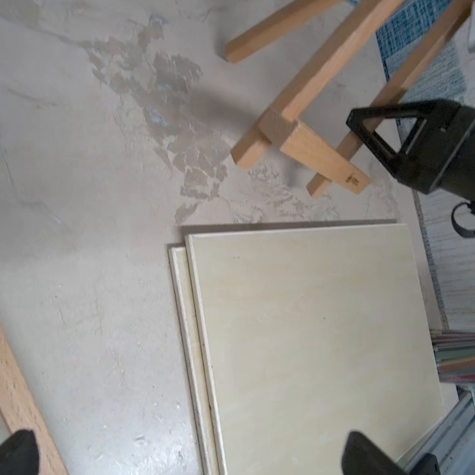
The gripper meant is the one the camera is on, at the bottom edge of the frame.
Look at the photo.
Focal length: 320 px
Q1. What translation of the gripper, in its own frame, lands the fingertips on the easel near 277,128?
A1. 60 mm right; 66 mm up; 185 mm forward

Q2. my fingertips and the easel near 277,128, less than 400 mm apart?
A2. Yes

